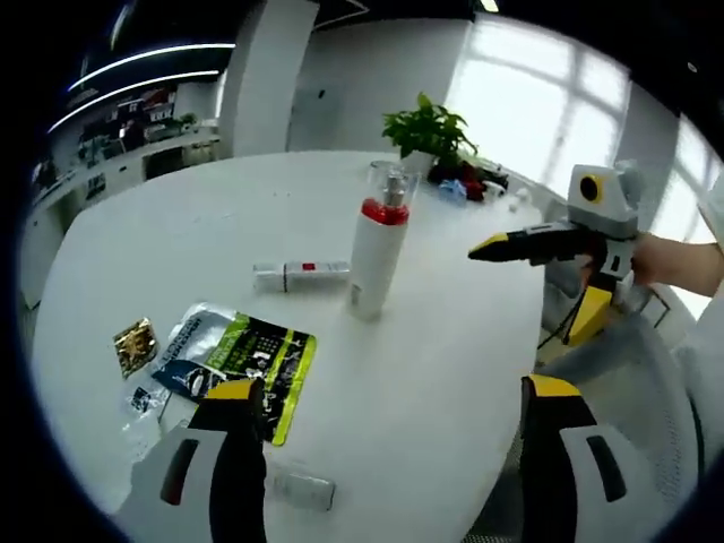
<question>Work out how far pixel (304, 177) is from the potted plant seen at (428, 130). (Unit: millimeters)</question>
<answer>527 mm</answer>
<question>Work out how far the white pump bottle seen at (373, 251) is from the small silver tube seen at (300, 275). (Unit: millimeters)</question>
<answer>103 mm</answer>
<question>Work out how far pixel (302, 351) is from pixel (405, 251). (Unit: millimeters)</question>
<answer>262 mm</answer>
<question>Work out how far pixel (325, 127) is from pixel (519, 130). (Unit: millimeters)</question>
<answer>2229 mm</answer>
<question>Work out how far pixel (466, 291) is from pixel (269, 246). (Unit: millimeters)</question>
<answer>317 mm</answer>
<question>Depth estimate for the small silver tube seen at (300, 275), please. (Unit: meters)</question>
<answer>0.265 m</answer>
